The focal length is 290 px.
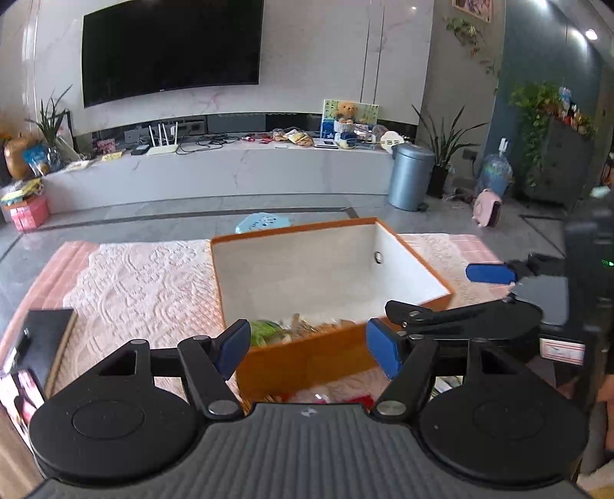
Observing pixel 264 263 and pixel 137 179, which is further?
pixel 137 179

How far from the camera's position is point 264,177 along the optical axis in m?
1.70

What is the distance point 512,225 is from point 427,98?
3.825 ft

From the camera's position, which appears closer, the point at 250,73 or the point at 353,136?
the point at 250,73

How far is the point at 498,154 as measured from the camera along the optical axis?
6.805 ft

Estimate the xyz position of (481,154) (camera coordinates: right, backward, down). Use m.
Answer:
(1.564, -2.139, -0.914)

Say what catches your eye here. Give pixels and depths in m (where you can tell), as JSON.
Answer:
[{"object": "phone", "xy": [18, 399]}, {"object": "blue stool", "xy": [265, 222]}, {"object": "green snack pack", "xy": [265, 332], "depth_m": 0.362}]

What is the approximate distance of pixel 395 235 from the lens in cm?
46.4

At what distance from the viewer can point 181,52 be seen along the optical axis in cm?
124.4

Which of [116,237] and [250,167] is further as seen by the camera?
[250,167]

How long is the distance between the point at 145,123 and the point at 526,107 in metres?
3.08

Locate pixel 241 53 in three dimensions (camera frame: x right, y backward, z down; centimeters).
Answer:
(-38.9, -133.6, -118.3)

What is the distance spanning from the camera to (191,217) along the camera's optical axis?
4.921 feet

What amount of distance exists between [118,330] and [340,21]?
6.444ft

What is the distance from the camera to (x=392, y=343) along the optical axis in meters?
0.11

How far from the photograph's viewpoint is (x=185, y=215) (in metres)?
1.51

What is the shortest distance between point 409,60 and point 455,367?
2159mm

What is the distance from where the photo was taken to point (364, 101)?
1745 millimetres
